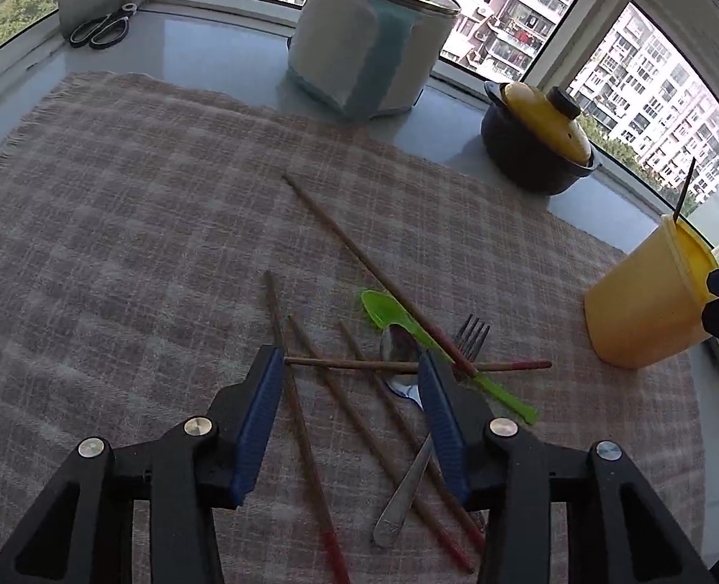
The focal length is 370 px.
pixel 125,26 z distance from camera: 33 cm.
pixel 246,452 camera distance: 8 cm.
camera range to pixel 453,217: 35 cm.
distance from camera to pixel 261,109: 33 cm.
